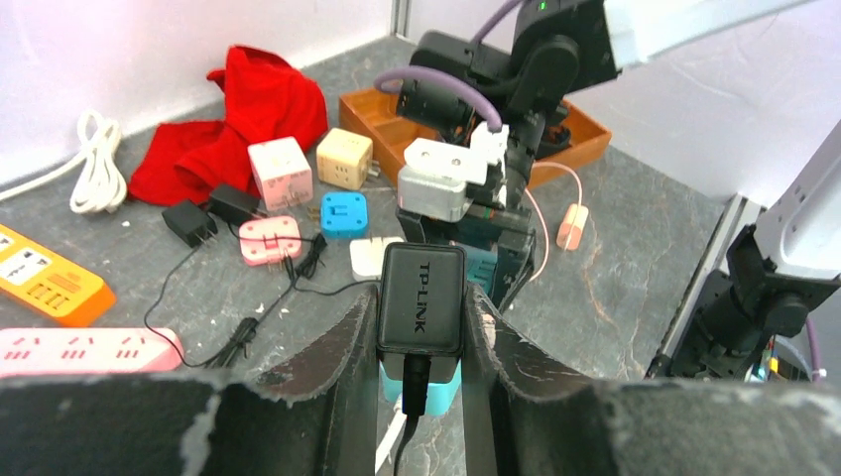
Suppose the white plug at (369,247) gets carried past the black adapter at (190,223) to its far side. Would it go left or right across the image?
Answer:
Left.
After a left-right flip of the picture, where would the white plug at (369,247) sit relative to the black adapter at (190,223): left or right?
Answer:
Left.
